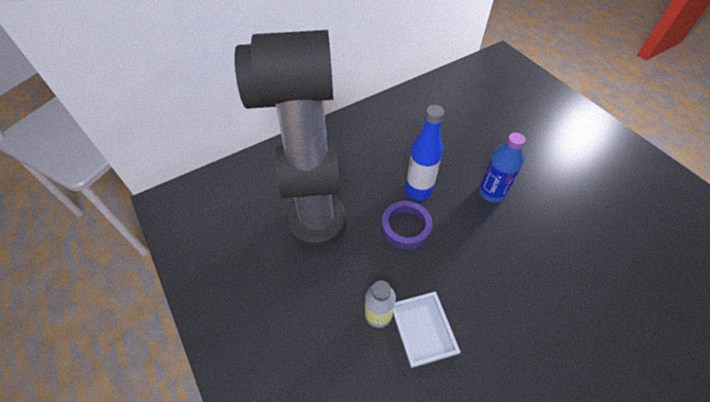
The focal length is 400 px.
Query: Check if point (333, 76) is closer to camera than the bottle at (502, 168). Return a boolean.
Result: False
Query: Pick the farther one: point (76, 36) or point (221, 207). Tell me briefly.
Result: Point (221, 207) is farther.
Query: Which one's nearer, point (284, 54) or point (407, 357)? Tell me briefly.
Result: Point (284, 54).
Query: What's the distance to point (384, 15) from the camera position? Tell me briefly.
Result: Depth: 1.017 m.
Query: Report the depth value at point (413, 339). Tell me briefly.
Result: The depth is 0.693 m.
